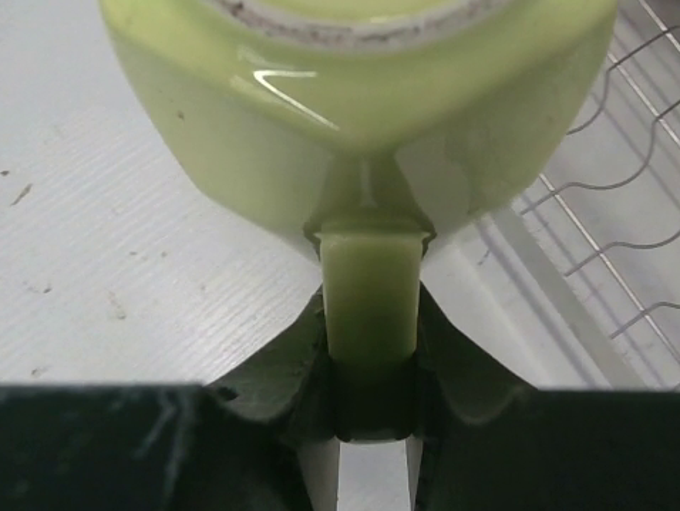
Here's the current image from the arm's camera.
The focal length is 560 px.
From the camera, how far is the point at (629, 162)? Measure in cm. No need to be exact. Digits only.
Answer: 34
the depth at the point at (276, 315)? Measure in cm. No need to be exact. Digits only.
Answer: 31
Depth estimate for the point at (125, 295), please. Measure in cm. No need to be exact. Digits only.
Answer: 31
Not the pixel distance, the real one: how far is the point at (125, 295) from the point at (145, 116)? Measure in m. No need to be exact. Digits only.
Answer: 0.11
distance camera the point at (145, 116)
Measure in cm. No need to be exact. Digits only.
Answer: 33
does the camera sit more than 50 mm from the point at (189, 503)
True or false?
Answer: False
